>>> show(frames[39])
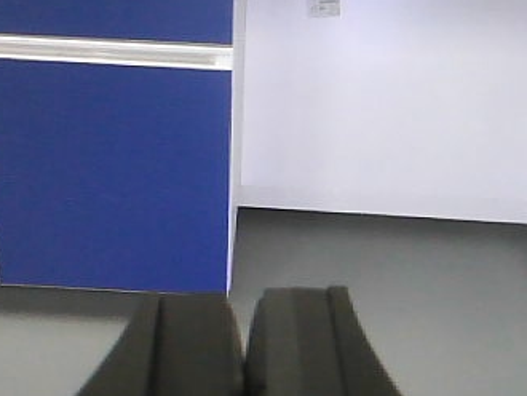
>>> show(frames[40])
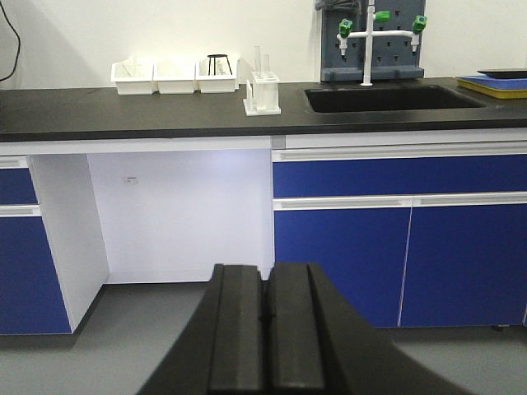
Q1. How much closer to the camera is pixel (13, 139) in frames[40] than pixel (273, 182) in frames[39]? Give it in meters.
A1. 0.53 m.

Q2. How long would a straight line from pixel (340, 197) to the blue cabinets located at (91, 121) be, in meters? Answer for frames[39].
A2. 0.63 m.

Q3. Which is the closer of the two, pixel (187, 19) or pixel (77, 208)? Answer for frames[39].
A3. Pixel (187, 19).

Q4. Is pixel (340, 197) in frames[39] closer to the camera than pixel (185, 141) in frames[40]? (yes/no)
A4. No.

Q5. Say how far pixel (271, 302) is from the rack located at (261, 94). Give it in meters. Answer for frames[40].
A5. 1.11 m.

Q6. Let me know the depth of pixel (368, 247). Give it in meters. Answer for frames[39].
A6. 1.52 m.

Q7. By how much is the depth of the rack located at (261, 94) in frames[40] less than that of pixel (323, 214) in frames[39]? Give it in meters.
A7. 0.43 m.

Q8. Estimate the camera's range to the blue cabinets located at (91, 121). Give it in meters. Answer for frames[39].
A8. 1.13 m.

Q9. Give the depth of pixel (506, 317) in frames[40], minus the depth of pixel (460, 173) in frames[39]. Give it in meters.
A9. -0.29 m.

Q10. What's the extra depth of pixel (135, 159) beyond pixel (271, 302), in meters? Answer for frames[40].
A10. 1.37 m.

